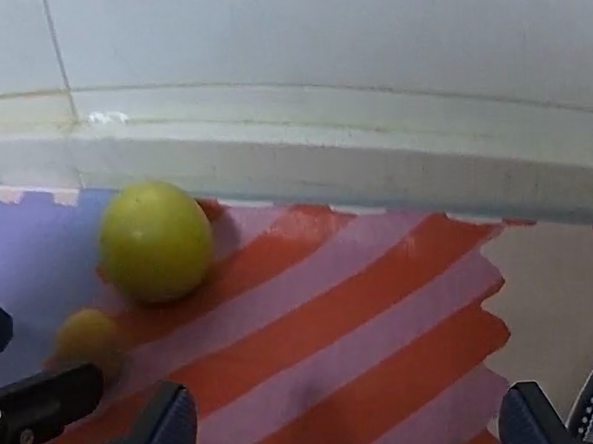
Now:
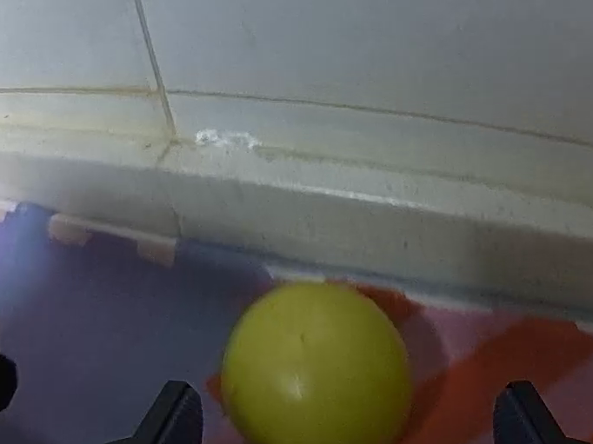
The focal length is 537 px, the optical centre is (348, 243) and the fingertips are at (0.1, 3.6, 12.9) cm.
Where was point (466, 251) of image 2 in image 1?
[251, 167]
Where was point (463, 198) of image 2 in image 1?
[243, 131]
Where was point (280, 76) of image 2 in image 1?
[136, 72]
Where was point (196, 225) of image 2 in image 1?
[90, 175]
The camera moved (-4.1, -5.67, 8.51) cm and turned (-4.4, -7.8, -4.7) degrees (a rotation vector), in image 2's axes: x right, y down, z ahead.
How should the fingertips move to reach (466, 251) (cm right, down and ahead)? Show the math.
Same point in image 1: (251, 167)
Lens distortion: small
Corrected for the turn = (251, 167) rotated by (4.4, 7.8, 4.7) degrees = (332, 121)
Parallax in x = 332 - 466 = -134 px
Pixels from centre = 332 - 348 = -16 px
Depth = (focal length · move right - pixels from centre · move ahead) / parallax = (537 · (-4.1) - (-16) · 8.51) / (-134) = (-2201.7 - (-136.16)) / (-134) = -2065.54 / (-134) = 15.4 cm
Right of the camera = (x - centre x) · depth / focal length = (466 - 348) · 15.4 / 537 = 3.4 cm
Down from the camera = (y - centre y) · depth / focal length = (251 - 243) · 15.4 / 537 = 0.2 cm
Offset = (right, down, depth) - fingertips = (3.4, 0.2, 15.4) - (0.1, 3.6, 12.9) = (3.3, -3.4, 2.5) cm
If I closed now, would that point be between the fingertips? no
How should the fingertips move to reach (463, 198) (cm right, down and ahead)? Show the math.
Same point in image 1: (243, 131)
Lens distortion: small
Corrected for the turn = (243, 131) rotated by (4.4, 7.8, 4.7) degrees = (327, 84)
Parallax in x = 327 - 463 = -136 px
Pixels from centre = 327 - 348 = -21 px
Depth = (focal length · move right - pixels from centre · move ahead) / parallax = (537 · (-4.1) - (-21) · 8.51) / (-136) = (-2201.7 - (-178.71)) / (-136) = -2022.99 / (-136) = 14.9 cm
Right of the camera = (x - centre x) · depth / focal length = (463 - 348) · 14.9 / 537 = 3.2 cm
Down from the camera = (y - centre y) · depth / focal length = (198 - 243) · 14.9 / 537 = -1.2 cm
Offset = (right, down, depth) - fingertips = (3.2, -1.2, 14.9) - (0.1, 3.6, 12.9) = (3.1, -4.8, 2.0) cm
If I closed now, would that point be between the fingertips? no
